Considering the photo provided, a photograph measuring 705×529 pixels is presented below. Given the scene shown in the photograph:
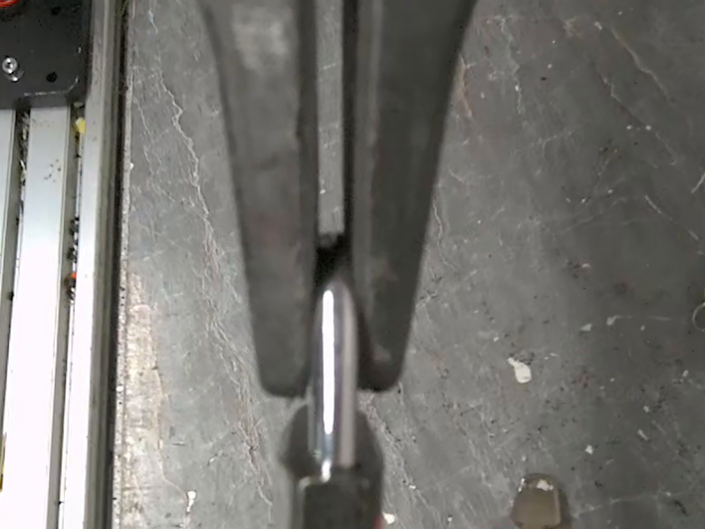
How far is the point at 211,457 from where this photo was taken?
0.302m

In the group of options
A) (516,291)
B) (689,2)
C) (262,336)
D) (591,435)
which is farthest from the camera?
(689,2)

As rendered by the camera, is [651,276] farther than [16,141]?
No

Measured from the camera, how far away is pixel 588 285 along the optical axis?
0.336 meters

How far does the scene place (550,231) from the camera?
0.346 meters

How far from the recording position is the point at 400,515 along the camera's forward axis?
11.55 inches

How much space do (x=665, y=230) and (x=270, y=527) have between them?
9.33 inches

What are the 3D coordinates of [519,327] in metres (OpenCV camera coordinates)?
(0.079, 0.030, 0.327)

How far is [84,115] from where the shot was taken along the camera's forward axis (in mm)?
379

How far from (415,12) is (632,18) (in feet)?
1.231

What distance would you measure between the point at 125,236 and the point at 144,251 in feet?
0.050

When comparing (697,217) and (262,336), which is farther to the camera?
(697,217)

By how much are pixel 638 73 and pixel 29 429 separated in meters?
0.356

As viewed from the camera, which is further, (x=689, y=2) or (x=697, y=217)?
(x=689, y=2)

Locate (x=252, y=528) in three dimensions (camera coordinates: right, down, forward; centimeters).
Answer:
(-4.6, 11.3, 29.0)

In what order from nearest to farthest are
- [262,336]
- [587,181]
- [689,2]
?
[262,336], [587,181], [689,2]

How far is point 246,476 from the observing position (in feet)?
0.980

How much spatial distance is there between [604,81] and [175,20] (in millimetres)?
236

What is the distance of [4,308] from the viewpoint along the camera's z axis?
0.332m

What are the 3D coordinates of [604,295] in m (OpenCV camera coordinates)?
(0.122, 0.016, 0.334)

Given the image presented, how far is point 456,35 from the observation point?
6.6 cm

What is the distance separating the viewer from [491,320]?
0.329 metres
